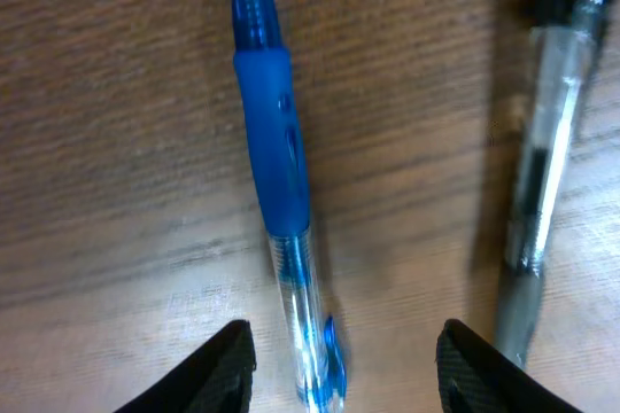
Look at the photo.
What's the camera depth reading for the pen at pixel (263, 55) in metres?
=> It's about 0.071 metres away.
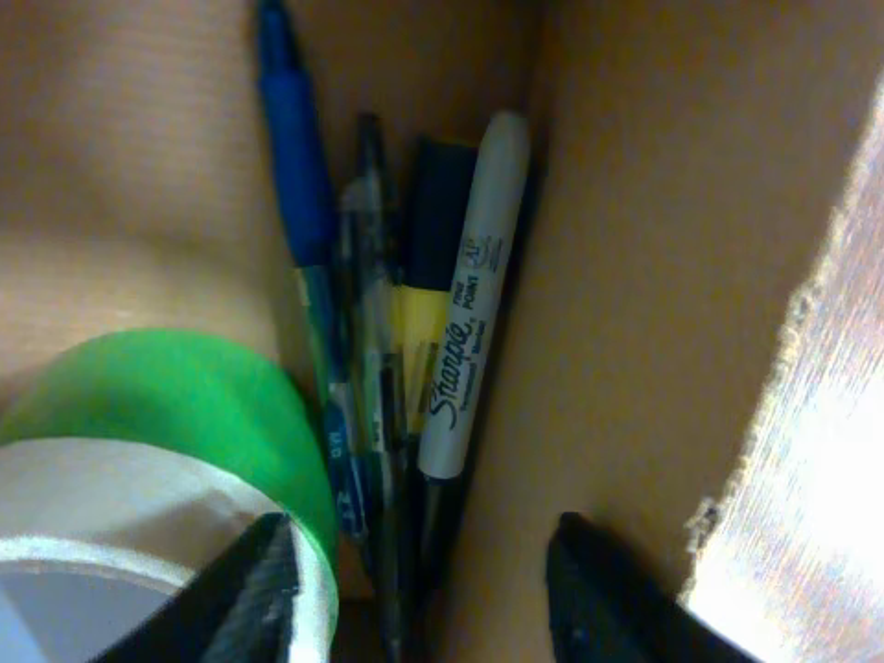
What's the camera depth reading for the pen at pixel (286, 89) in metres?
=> It's about 0.131 metres away.
